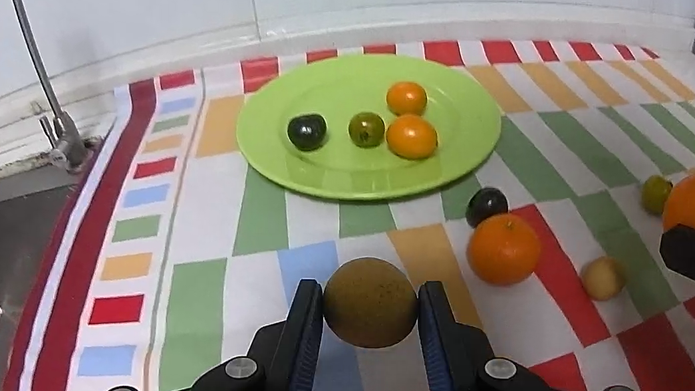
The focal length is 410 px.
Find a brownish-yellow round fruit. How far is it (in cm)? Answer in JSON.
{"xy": [370, 302], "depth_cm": 11.0}
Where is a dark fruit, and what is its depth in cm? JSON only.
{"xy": [485, 204], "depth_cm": 24.5}
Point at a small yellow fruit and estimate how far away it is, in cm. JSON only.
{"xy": [604, 278], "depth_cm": 19.6}
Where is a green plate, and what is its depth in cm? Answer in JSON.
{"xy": [460, 163], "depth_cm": 28.1}
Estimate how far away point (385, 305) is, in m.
0.11
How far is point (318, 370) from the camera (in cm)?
18.8
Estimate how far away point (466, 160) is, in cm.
28.2
